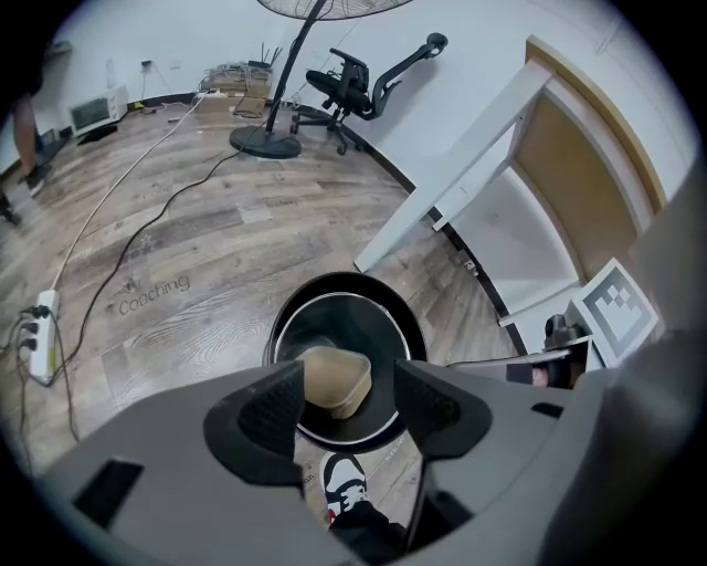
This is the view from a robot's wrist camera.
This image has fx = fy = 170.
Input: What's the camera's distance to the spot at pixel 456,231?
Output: 50.3 in.
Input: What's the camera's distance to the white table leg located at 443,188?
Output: 12.7 in.
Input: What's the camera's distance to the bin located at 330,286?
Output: 9.2 in.
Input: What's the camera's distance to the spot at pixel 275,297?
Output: 17.0 in.
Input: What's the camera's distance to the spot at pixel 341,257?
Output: 24.3 in.
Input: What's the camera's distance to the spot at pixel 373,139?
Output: 56.9 in.
